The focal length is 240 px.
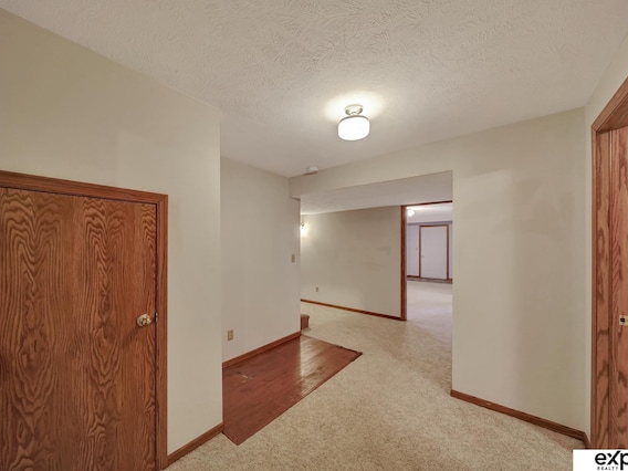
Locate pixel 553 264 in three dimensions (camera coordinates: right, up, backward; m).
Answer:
(1.83, -0.22, -1.99)

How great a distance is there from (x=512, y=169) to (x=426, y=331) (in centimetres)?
302

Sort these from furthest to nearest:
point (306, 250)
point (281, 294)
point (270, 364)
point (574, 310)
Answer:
point (306, 250) > point (281, 294) > point (270, 364) > point (574, 310)

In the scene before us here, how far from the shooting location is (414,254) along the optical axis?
10.1 meters

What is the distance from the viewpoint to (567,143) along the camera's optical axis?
6.44 feet

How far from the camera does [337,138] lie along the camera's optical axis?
238 centimetres

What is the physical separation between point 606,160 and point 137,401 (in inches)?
129

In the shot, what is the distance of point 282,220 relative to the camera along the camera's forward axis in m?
3.63

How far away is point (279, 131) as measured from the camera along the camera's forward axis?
7.21ft

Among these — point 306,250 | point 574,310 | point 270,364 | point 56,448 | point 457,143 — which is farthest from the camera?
point 306,250

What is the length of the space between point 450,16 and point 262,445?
2713mm

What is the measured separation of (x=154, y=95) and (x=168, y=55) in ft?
1.04

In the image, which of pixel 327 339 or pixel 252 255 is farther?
pixel 327 339

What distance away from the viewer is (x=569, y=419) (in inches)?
75.9

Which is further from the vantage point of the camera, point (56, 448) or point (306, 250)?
point (306, 250)

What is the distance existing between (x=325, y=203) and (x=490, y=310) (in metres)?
2.97

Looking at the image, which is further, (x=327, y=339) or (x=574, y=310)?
(x=327, y=339)

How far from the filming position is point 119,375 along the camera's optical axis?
1340 mm

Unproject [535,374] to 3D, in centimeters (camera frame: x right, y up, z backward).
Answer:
(174, -110, -205)

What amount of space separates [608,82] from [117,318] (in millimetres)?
3107

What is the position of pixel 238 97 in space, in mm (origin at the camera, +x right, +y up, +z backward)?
(-538, 965, -1684)

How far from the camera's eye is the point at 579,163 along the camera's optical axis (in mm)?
1919

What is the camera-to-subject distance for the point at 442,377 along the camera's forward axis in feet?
8.91
